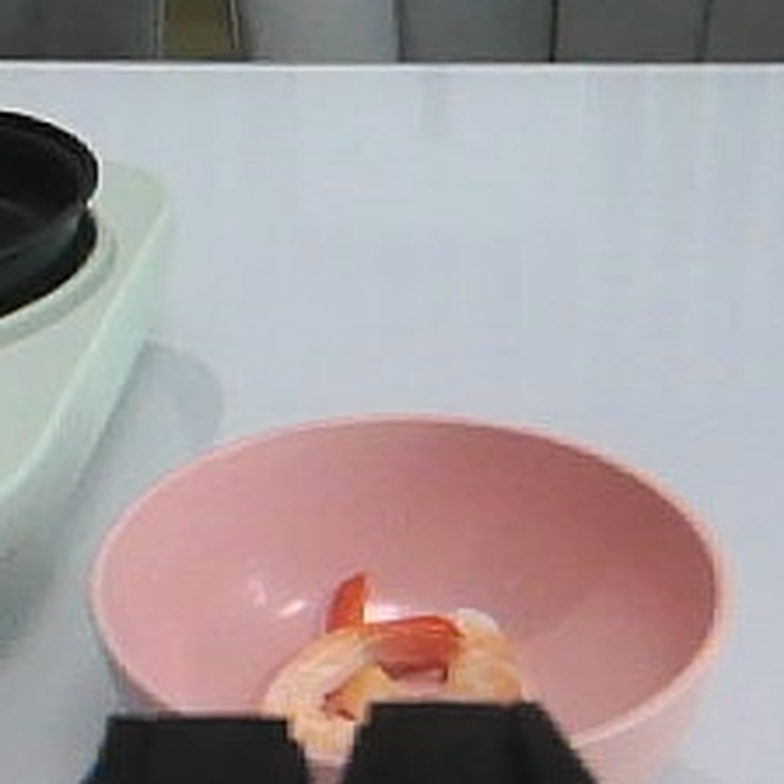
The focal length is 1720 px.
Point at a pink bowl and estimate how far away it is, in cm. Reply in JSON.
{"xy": [502, 519], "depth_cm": 41.0}
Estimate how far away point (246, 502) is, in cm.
40.3
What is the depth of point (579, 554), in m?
0.400
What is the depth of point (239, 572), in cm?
40.1
